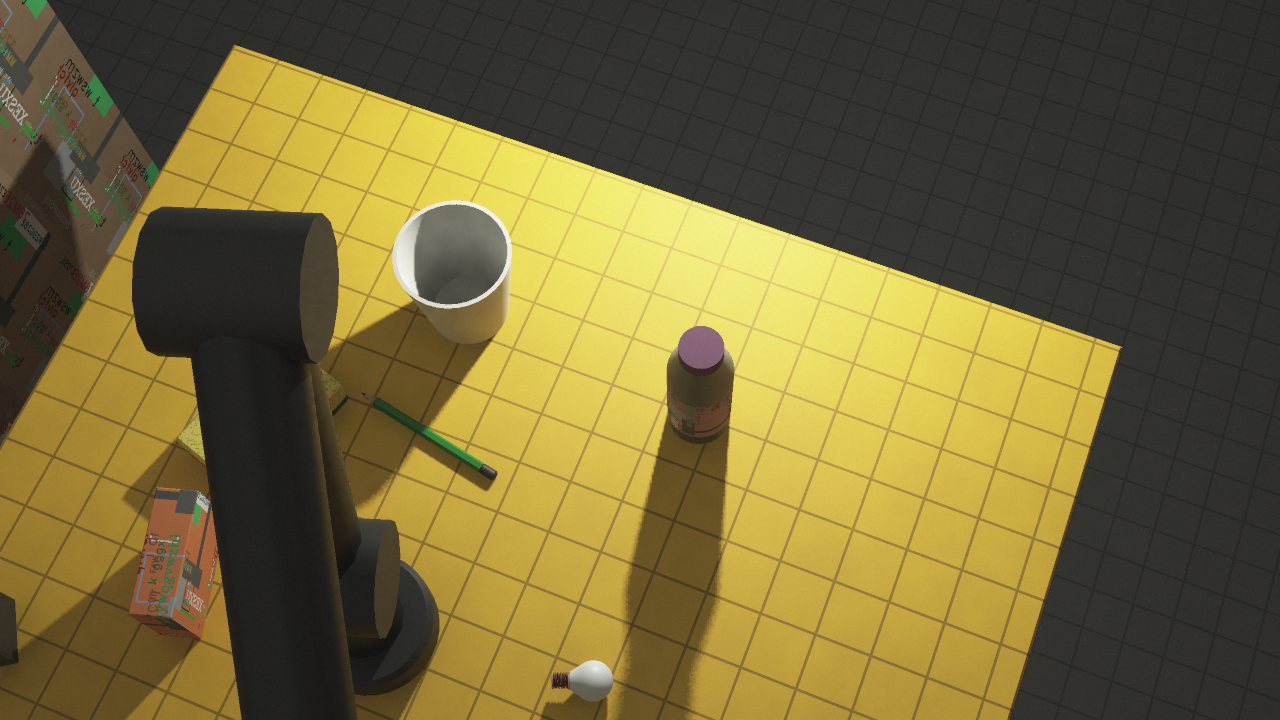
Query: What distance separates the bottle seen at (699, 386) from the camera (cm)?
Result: 97.6
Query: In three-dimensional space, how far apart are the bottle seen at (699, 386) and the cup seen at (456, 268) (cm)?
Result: 23.6
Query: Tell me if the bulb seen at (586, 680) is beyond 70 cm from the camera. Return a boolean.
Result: True
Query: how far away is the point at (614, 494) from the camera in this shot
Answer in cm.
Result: 105.6
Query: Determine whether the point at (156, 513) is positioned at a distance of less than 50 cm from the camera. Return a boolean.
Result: False
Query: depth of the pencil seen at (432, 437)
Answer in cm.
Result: 106.8
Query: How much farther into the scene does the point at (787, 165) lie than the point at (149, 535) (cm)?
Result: 93.0
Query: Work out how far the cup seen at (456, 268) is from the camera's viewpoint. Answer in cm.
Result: 110.9
